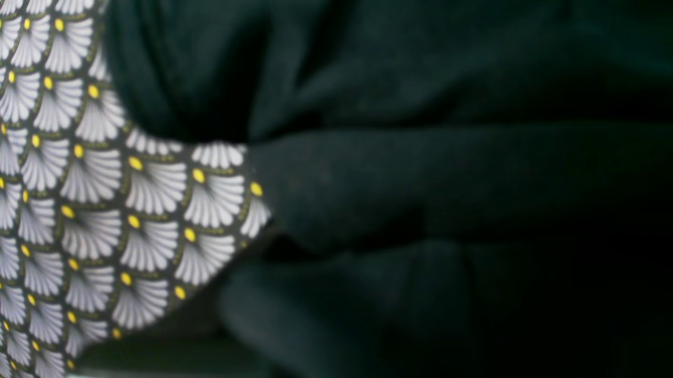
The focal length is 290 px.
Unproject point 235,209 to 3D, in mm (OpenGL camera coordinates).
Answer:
(-46, -8, -124)

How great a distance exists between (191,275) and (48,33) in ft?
0.42

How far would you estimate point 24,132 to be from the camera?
13.2 centimetres

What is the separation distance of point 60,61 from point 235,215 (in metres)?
0.11

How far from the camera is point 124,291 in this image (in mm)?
133

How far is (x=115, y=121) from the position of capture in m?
0.13

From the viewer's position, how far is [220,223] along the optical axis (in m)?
0.13

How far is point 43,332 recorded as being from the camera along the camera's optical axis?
0.458 ft

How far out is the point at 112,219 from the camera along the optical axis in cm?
13.1

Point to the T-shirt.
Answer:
(420, 172)

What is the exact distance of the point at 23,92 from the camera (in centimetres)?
13.1

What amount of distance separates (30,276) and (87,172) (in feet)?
0.20

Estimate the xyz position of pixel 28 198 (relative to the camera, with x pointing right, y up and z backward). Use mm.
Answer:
(-150, -3, -134)

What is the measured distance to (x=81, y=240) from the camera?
0.13 metres

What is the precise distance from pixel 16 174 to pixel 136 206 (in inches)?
2.57
